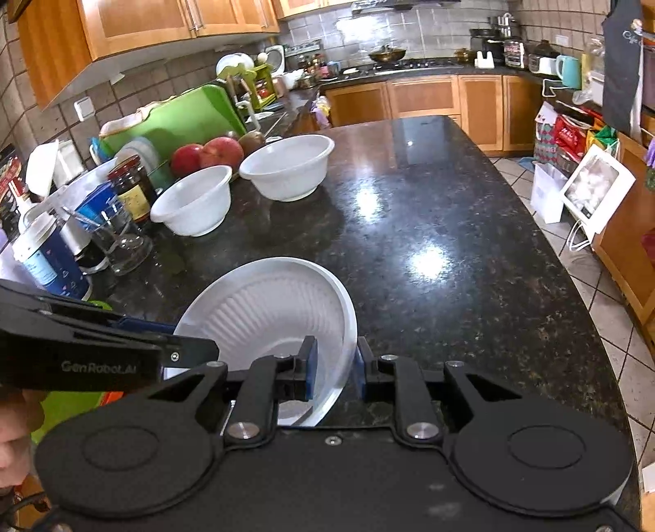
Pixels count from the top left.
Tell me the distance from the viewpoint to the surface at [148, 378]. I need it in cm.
~11.2 centimetres.

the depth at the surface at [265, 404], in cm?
~6.6 centimetres.

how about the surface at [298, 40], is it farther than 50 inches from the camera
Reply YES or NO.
YES.

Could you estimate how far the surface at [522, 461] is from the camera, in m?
~0.040 metres.

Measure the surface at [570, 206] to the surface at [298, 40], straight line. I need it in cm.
~258.8 centimetres.

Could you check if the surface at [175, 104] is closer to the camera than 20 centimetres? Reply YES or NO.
NO.

